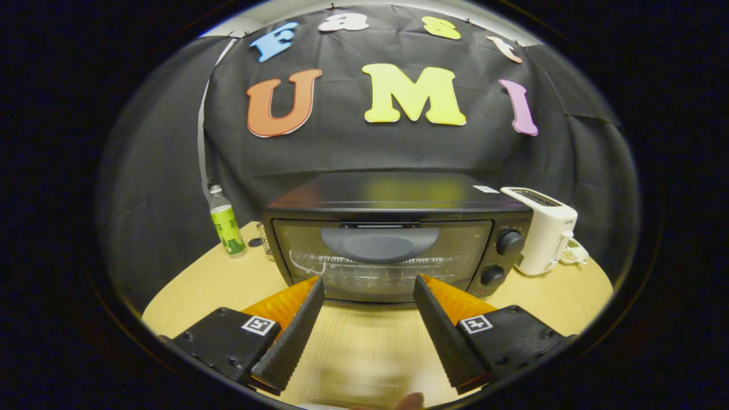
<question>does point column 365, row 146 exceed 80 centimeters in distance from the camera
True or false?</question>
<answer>False</answer>
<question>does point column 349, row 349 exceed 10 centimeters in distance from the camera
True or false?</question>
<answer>True</answer>
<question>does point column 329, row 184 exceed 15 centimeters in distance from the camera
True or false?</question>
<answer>True</answer>
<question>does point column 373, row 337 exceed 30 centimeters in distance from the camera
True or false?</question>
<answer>False</answer>
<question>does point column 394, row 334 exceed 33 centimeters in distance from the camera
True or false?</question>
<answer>False</answer>
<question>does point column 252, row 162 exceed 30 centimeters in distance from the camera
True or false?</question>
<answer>True</answer>
